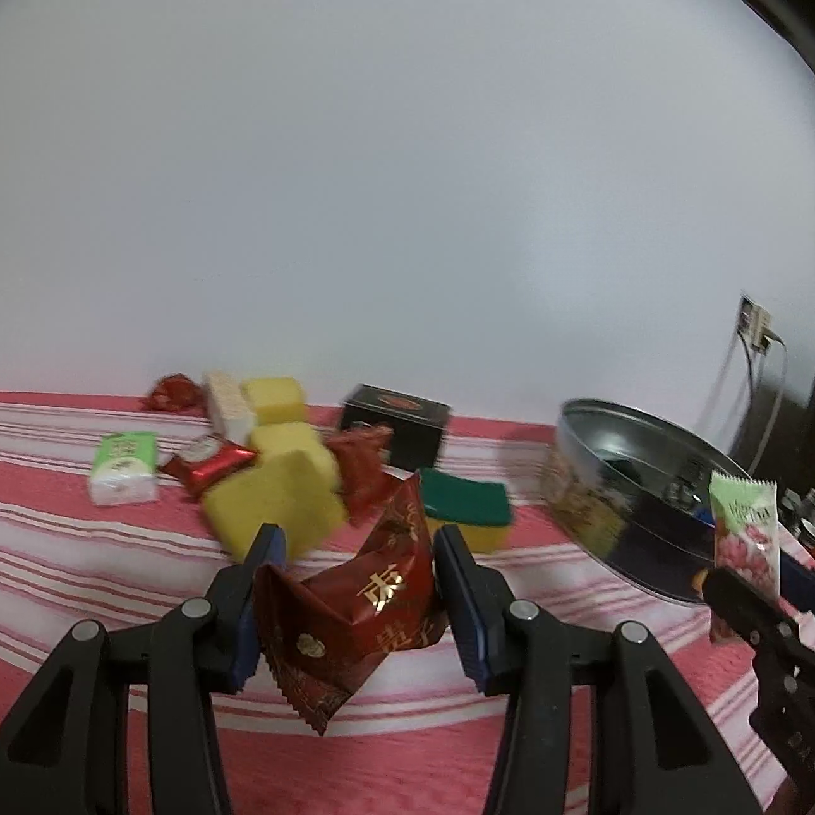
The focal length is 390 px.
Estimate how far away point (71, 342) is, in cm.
35.5
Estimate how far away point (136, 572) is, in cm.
19.7
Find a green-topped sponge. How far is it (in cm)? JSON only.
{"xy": [463, 505], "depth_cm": 25.0}
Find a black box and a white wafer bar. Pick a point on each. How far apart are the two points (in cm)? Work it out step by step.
Black box: pixel (393, 426), depth ≈ 31.1 cm
White wafer bar: pixel (227, 404), depth ≈ 32.5 cm
Difference in the image plane ≈ 14.3 cm
Depth difference = 32.5 − 31.1 = 1.4 cm
Total distance = √(difference in the image plane² + depth difference²) = √(14.3² + 1.4²) = 14.4 cm
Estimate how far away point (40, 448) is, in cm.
28.7
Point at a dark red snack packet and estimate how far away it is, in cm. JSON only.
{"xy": [359, 593], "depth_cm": 8.8}
